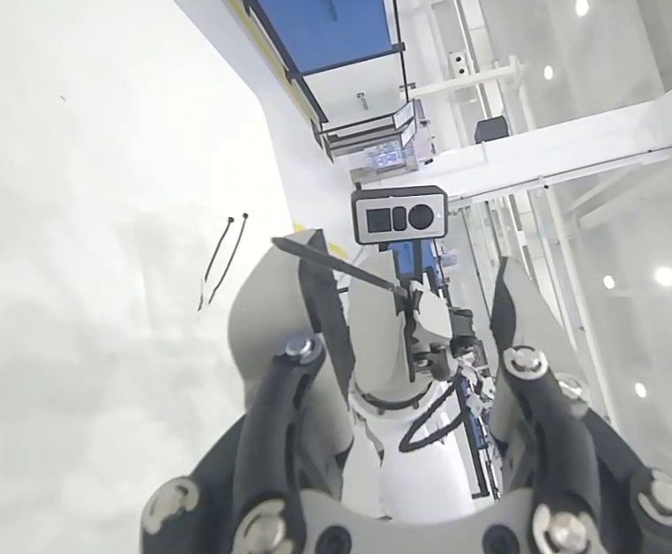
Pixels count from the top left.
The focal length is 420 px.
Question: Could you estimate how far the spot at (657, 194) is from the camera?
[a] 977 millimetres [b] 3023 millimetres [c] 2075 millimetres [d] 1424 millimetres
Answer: b

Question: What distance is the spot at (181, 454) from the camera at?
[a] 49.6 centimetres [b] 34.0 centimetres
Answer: b

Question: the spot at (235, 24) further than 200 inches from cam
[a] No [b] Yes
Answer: a

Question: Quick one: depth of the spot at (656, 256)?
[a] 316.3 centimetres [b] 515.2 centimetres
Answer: a

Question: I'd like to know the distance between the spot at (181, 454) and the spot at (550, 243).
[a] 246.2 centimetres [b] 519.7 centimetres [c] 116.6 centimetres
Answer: b

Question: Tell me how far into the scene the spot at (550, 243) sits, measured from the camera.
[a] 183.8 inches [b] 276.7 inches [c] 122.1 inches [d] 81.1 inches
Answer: a

